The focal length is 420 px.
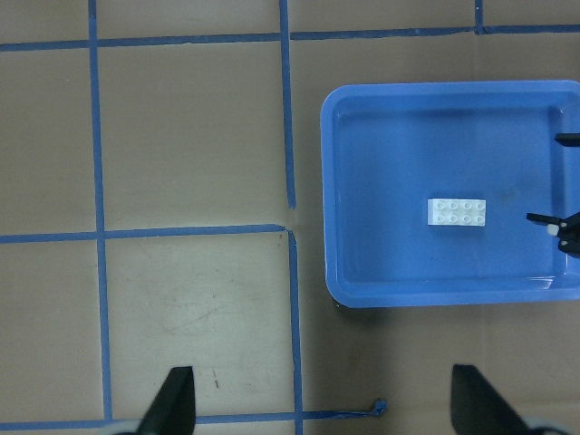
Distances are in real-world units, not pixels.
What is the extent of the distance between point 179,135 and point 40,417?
400 millimetres

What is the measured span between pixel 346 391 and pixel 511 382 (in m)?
0.211

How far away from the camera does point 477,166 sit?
0.533 m

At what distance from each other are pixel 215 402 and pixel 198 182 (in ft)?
0.920

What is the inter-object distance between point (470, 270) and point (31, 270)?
21.92 inches

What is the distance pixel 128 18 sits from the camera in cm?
53.0

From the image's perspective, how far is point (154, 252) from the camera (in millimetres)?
532

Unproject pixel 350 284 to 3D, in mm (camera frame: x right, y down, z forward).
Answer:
(73, 82, 531)

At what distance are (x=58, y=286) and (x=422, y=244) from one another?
464mm

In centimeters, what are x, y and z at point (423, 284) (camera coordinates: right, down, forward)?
(16.6, 8.2, 53.0)

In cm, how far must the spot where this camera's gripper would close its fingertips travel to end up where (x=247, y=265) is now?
37.9

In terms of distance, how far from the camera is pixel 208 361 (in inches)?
20.99

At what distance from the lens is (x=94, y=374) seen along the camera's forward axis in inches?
20.94

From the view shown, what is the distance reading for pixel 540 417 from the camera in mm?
536

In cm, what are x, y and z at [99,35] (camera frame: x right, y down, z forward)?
(-24.4, -23.2, 53.0)

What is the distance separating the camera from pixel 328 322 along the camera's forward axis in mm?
534

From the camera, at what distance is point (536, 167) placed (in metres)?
0.533

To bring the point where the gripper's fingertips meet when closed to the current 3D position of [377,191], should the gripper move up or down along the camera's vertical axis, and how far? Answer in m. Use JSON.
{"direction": "up", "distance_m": 0.092}

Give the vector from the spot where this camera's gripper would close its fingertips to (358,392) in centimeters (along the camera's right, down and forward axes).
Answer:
(7.2, 16.3, 37.4)

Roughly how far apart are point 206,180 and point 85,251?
0.579 feet

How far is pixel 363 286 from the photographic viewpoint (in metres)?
0.528

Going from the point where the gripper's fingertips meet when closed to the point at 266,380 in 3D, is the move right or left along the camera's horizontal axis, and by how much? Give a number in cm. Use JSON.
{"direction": "left", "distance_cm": 4.5}
